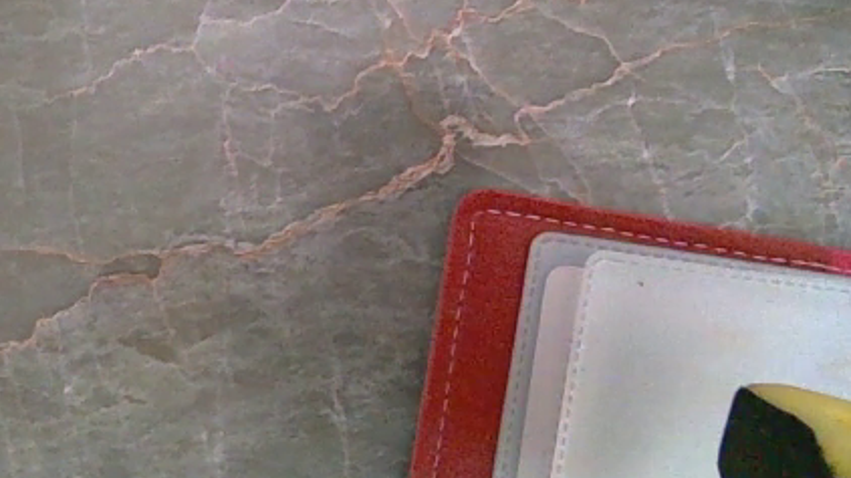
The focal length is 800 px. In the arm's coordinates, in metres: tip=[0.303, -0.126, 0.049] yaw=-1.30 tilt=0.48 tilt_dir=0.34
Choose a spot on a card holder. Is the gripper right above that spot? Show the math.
Card holder: pixel (462, 416)
Going straight down, the gripper lands at: (342, 349)
Gap right in the picture ~ 0.020 m
Gap up in the picture ~ -0.012 m
Picture right, in the arm's axes = (cos(yaw), sin(yaw)) = (cos(-1.30), sin(-1.30)) = (0.267, -0.964)
Picture up, in the arm's axes = (-sin(yaw), cos(yaw)) = (0.964, 0.267)
Move = gap right * picture right + gap up * picture up = 0.020 * (0.267, -0.964) + (-0.012) * (0.964, 0.267) = (-0.006, -0.022) m
Target = tip + move = (0.303, -0.126) + (-0.006, -0.022) = (0.297, -0.148) m
Length of the move = sqrt((-0.006)**2 + (-0.022)**2) = 0.023 m
Lined up (within 0.02 m)? 0.023 >= 0.02, so no
